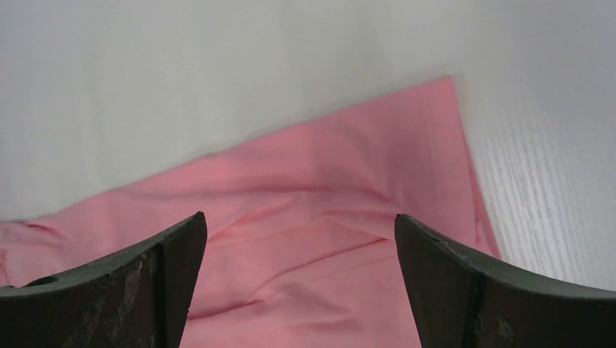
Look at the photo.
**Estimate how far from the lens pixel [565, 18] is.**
About 7.4 in

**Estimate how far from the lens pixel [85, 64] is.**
About 14.0 in

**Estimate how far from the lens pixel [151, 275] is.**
About 3.7 in

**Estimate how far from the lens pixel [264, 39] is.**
About 10.4 in

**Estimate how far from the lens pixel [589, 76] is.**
About 7.2 in

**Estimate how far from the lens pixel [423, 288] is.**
About 4.5 in

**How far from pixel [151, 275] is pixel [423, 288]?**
About 3.6 in

